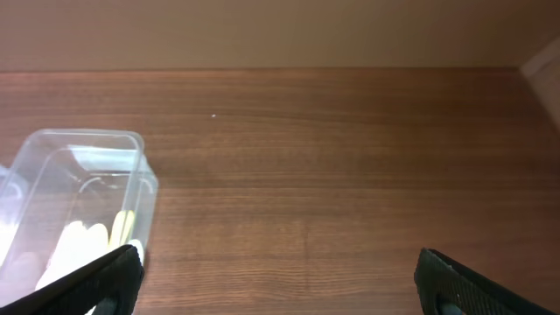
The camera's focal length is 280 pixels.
how far away is pixel (79,213) from the camera in this shot
15.0 inches
how far away is pixel (490,257) from the camera in this shot
15.3 inches
how far away is pixel (546,51) from the camera in this shot
20.7 inches
how far away is pixel (66,31) from the camera in this shot
17.0 inches
how far away is pixel (76,128) from the camera in this shot
17.6 inches
how far away is pixel (49,40) from the camera in this shot
17.4 inches
How far away does pixel (49,88) sit from the point where this was shot?
18.9 inches
